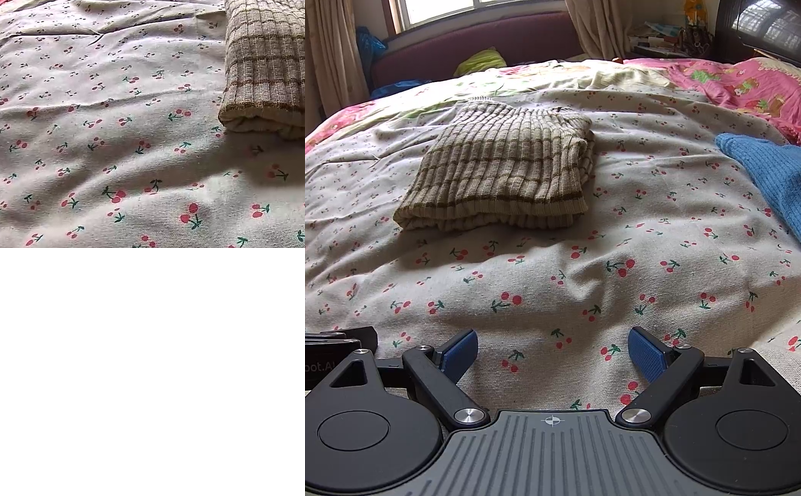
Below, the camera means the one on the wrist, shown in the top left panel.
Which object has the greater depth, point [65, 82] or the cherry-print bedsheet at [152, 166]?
Point [65, 82].

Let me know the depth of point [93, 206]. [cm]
Approx. 21.5 centimeters.

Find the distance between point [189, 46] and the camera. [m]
Approx. 0.360 meters.

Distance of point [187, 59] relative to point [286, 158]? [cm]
Approx. 17.0 centimeters.

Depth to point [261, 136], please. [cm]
Approx. 23.6 centimeters.

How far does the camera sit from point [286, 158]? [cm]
Approx. 21.8 centimeters.

